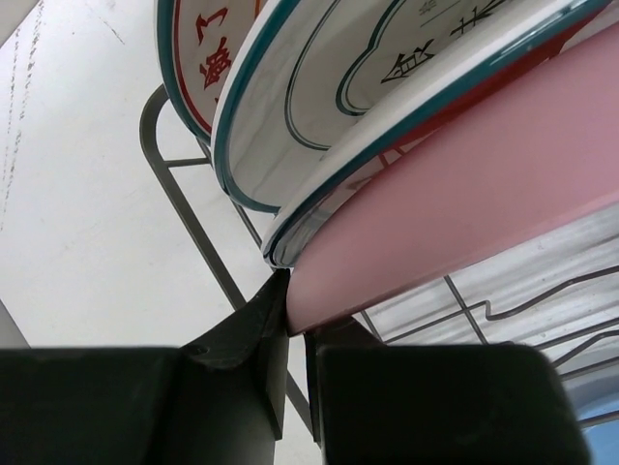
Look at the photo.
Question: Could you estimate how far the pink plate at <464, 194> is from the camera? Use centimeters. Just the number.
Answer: 6.5

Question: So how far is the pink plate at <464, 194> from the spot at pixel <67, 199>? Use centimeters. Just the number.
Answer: 37.6

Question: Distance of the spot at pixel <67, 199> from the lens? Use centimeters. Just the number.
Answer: 34.4

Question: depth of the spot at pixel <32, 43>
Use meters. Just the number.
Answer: 0.320

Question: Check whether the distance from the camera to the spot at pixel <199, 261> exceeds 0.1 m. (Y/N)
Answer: Y.

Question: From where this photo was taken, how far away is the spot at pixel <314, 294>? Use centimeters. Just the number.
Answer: 9.2

